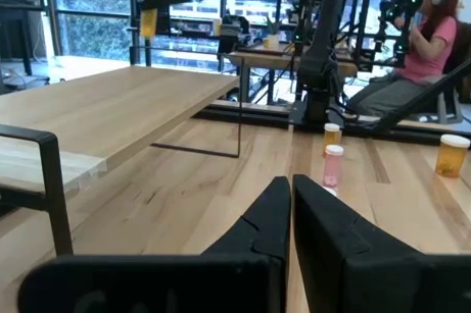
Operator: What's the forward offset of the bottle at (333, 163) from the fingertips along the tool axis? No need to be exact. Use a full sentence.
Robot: The remaining forward travel before the fingers are even with the bottle at (333, 163) is 37 cm.
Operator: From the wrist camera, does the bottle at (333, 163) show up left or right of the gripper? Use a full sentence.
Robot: The bottle at (333, 163) lies to the gripper's right.
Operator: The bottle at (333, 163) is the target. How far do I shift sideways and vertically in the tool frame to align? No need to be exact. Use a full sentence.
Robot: The sideways and vertical offset from the gripper's axis to the bottle at (333, 163) is 10 cm to the right and 16 cm down.
